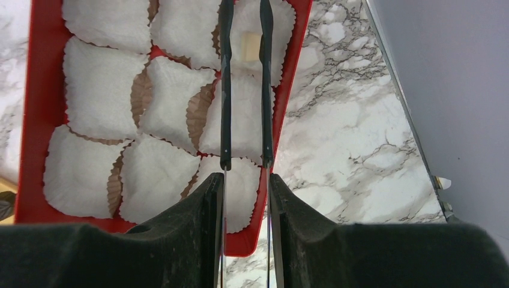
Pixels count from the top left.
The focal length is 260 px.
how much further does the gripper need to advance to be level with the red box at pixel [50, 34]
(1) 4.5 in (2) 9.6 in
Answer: (1)
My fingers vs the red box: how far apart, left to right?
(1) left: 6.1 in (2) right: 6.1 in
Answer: (1)
